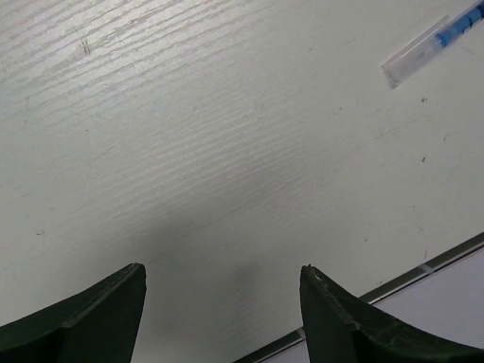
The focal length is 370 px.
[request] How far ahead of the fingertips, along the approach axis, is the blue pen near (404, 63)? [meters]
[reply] 0.122 meters
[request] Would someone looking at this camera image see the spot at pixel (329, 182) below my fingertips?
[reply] no
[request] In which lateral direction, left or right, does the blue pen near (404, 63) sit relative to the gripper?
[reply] right
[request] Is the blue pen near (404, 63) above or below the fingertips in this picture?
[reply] above
